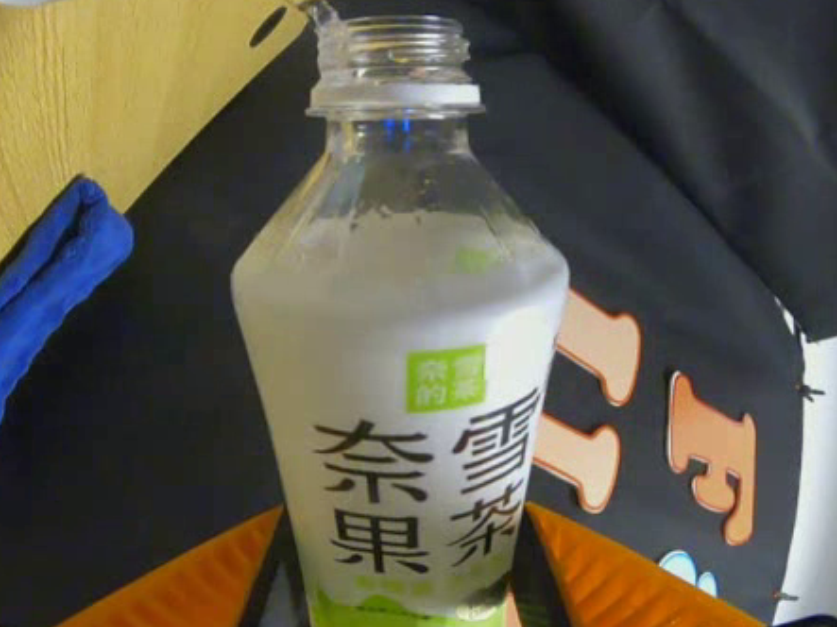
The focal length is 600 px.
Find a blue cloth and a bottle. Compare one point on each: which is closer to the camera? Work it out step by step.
Blue cloth: at (80, 240), depth ≈ 38.1 cm
Bottle: at (399, 282), depth ≈ 8.1 cm
Compare the depths: 8.1 < 38.1
Closer: bottle
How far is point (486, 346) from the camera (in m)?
0.08
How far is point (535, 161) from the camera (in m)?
0.79
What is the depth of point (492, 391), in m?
0.09
